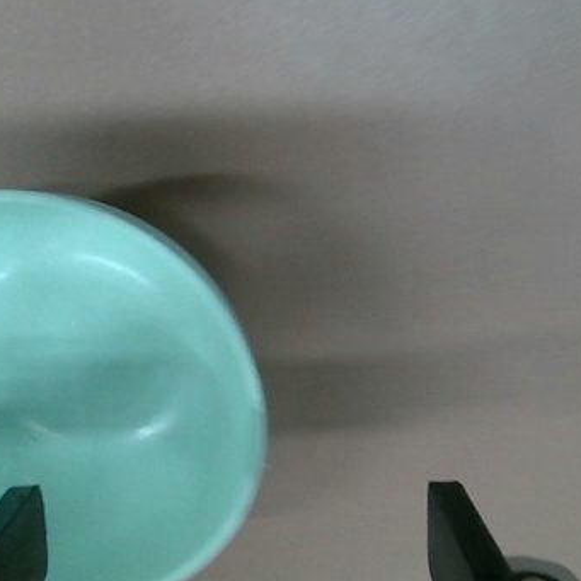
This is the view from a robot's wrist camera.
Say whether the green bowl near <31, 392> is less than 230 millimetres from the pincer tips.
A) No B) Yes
B) Yes

